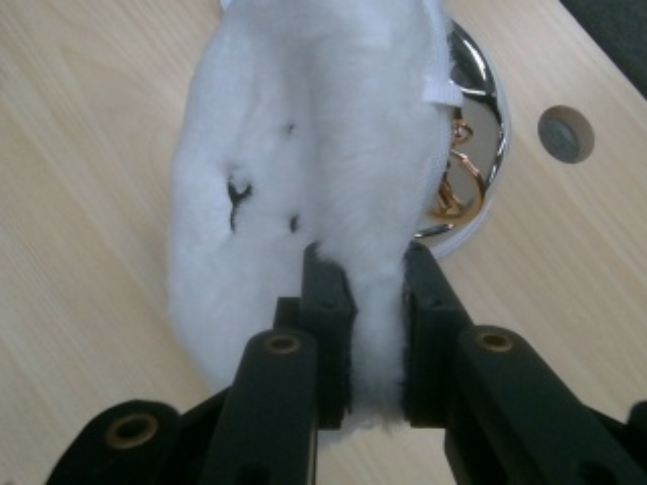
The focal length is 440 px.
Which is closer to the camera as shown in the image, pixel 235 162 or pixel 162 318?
pixel 235 162

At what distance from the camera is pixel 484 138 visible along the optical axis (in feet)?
0.69

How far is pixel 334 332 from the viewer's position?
0.256 feet

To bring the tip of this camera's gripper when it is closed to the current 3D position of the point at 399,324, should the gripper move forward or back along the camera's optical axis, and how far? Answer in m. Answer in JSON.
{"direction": "back", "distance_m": 0.027}

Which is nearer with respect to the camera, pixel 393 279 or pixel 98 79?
pixel 393 279

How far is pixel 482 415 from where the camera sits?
61 millimetres

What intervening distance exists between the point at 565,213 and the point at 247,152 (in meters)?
0.28

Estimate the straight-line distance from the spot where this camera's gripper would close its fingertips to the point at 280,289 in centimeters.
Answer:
2.9

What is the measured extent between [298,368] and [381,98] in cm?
5.4

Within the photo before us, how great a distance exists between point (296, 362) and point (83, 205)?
265 millimetres

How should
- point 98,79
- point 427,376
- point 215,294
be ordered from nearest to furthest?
point 427,376
point 215,294
point 98,79

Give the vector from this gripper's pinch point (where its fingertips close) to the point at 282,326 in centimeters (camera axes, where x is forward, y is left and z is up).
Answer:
(-2.8, 1.7, -1.0)

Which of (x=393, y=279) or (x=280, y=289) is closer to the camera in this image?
(x=393, y=279)

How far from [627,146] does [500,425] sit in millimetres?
377

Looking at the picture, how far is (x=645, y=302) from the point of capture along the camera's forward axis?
1.061 feet

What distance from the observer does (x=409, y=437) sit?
0.922ft

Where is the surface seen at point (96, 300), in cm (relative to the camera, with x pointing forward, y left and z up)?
(27.1, 14.1, -3.6)

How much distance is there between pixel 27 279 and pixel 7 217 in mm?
43

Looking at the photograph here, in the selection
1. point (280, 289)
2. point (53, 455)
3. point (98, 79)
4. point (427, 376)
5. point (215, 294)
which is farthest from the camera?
point (98, 79)

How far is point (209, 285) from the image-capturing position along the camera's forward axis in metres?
0.16

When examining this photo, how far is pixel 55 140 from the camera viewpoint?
0.941 ft

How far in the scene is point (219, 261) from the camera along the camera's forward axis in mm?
151

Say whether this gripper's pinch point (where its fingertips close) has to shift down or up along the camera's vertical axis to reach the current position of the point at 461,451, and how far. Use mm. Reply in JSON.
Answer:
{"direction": "down", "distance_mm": 28}

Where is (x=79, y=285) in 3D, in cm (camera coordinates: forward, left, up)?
(27.1, 15.1, -2.7)

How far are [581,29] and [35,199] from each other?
1.419 ft

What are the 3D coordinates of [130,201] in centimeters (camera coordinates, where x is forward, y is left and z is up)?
(28.6, 12.6, 2.7)

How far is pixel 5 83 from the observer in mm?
289
